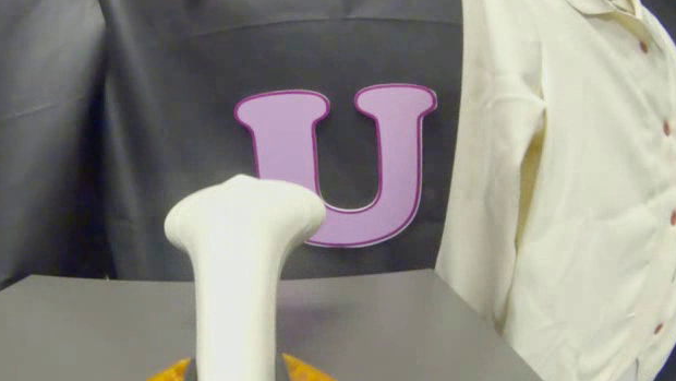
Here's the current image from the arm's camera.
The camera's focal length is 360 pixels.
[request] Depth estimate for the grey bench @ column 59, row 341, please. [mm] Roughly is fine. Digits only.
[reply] 200
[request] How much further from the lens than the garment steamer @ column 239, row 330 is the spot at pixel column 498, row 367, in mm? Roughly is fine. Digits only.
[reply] 69
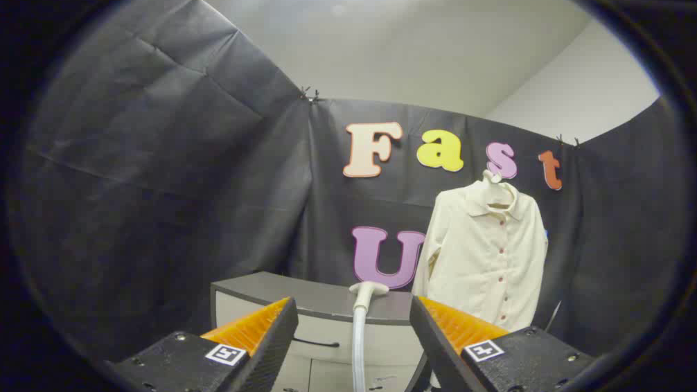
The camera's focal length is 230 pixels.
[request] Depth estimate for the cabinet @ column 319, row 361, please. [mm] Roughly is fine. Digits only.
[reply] 347
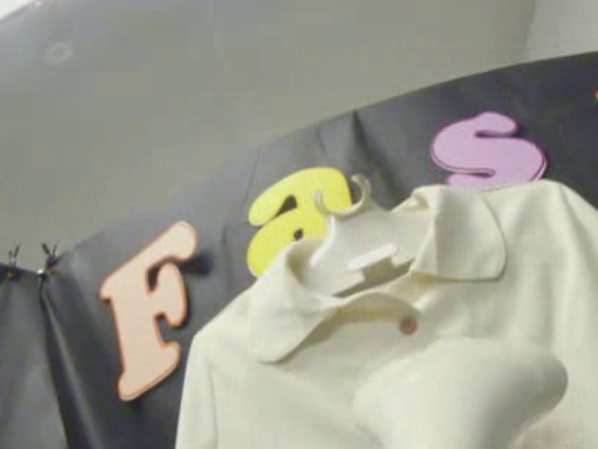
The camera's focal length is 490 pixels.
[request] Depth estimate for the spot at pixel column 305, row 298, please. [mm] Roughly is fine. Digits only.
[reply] 388
